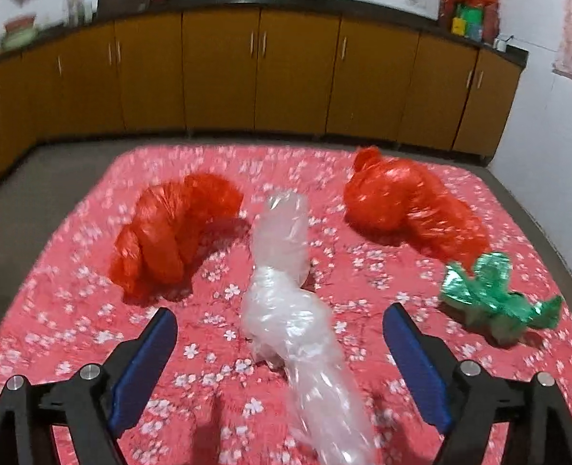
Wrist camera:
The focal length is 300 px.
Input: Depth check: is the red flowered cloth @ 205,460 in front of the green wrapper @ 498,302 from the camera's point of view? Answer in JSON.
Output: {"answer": true}
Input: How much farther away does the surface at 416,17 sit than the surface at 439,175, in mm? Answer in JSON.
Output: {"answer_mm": 1066}
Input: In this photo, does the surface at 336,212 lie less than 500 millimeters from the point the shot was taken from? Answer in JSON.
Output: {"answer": true}
